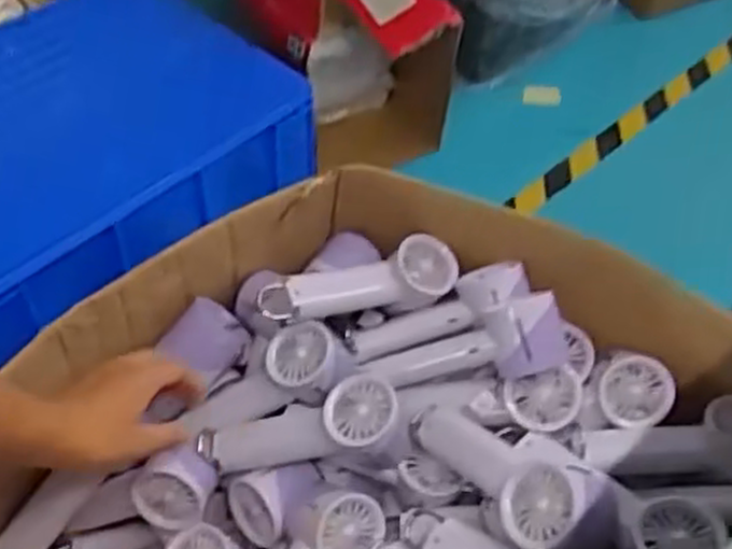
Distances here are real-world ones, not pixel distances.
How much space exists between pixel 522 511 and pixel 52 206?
2.067 ft

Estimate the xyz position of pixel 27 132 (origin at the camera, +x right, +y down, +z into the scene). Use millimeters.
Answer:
(-415, -173, 1037)

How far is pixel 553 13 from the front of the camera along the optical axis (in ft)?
4.241

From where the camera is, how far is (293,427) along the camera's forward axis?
73.6 centimetres

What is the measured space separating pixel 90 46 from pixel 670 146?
47.02 inches

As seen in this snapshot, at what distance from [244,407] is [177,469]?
0.274 ft

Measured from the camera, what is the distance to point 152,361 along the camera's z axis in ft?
2.127

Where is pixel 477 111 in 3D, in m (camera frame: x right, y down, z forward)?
(0.204, -0.298, 1.560)

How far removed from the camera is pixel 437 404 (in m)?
0.726

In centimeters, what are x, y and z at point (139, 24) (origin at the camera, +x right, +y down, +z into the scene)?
(-31.0, -34.2, 116.1)

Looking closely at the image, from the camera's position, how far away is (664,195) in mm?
1824

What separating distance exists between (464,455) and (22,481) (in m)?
0.413

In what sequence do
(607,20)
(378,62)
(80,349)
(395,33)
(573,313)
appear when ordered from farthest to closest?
(607,20) > (378,62) > (395,33) > (573,313) > (80,349)

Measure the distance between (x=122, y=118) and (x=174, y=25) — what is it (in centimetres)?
18.1

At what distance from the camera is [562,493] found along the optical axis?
595mm

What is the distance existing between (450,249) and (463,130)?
849mm

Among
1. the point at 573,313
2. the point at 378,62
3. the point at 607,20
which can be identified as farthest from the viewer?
the point at 607,20

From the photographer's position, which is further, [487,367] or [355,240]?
[355,240]

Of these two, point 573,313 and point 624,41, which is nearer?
point 573,313

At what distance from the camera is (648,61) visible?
1542 millimetres

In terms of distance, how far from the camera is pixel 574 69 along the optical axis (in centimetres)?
159.6

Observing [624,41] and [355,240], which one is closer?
[355,240]

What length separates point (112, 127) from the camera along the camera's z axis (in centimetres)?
105.3
